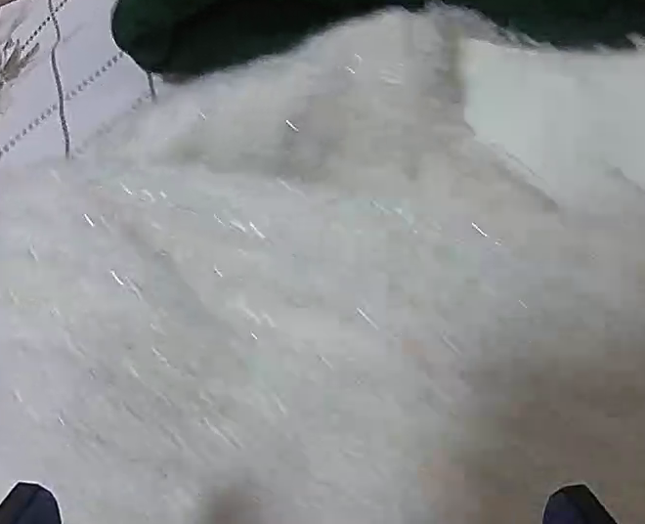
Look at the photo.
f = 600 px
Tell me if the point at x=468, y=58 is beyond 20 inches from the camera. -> no
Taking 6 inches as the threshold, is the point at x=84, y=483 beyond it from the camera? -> yes
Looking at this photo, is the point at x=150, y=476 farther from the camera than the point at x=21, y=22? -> no
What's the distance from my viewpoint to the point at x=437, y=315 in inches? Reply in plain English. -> 7.5 inches or so.
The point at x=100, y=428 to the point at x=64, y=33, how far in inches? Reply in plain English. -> Straight line: 11.3 inches.
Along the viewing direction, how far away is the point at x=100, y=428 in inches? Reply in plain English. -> 7.8 inches or so.
